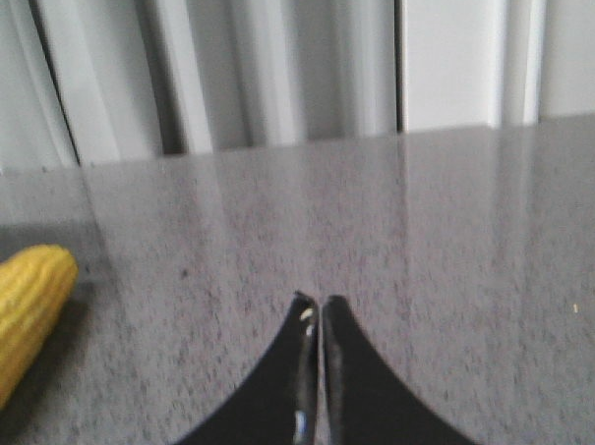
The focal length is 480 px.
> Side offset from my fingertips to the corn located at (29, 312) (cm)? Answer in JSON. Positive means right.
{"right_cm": -15.3}
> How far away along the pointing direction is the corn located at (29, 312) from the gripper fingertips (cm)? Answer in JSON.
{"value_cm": 12.5}
